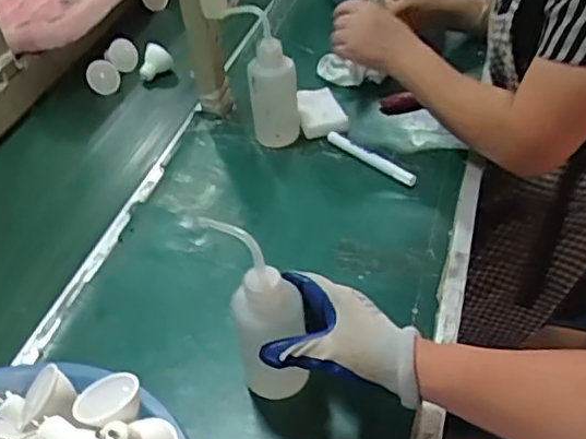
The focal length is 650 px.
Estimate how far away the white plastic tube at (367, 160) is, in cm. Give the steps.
Edge pixels: (328, 135), (415, 184)
Actual span ≈ 12.9 cm
Span in pixels = √((415 - 328)² + (184 - 135)²) = 100 px
Depth = focal length · actual span / span in pixels = 650 · 12.9 / 100 = 83.8 cm
